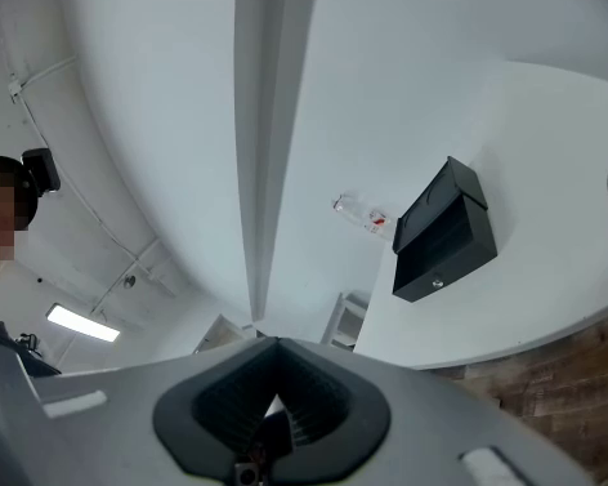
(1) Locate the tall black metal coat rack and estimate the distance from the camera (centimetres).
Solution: I can't tell, because I don't see any tall black metal coat rack.
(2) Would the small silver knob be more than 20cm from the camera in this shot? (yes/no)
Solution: yes
